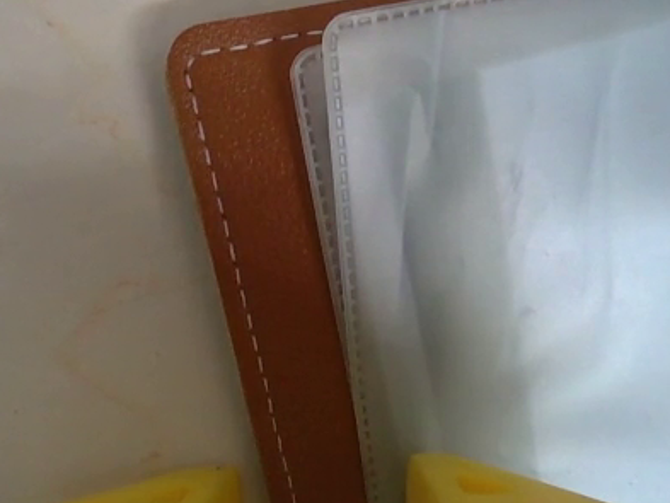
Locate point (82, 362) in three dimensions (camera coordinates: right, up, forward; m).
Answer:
(-0.030, -0.013, 0.080)

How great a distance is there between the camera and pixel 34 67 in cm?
7.3

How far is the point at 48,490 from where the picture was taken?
0.081m

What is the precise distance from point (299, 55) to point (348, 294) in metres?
0.028

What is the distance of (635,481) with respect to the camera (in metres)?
0.098

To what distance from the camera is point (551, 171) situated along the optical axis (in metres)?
0.083

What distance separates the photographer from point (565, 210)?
0.278 ft

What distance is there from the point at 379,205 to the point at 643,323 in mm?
42

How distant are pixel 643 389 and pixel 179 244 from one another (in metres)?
0.066

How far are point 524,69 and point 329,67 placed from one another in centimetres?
2.3

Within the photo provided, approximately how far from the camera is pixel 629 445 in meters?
0.096

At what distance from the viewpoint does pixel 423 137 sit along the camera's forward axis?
7.8 cm

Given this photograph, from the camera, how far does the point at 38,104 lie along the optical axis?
0.073m

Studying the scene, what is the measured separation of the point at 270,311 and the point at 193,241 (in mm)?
13

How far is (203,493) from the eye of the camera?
0.077 m

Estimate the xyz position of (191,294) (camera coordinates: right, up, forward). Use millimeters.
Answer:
(-18, -5, 82)

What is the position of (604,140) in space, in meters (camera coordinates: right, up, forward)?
(0.033, 0.014, 0.084)

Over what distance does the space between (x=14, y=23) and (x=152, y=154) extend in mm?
20
